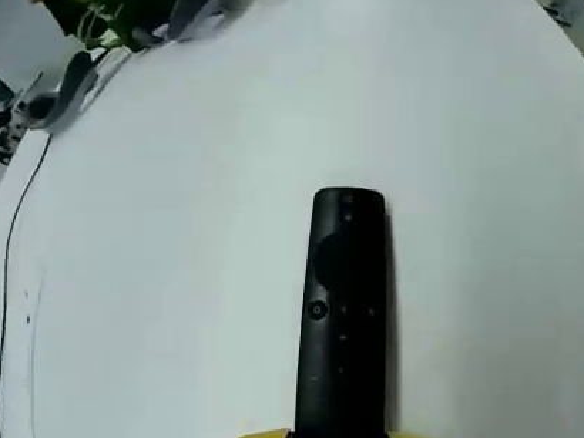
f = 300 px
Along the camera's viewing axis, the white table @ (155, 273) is 19 cm out.
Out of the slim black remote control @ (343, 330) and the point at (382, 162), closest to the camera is the slim black remote control @ (343, 330).
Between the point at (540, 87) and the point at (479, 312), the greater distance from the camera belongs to the point at (540, 87).
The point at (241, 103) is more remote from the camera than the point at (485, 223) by 10 cm.
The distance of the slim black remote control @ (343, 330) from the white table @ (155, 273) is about 14 cm.
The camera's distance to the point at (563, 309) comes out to 11 cm.
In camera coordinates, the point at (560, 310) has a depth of 11 cm.
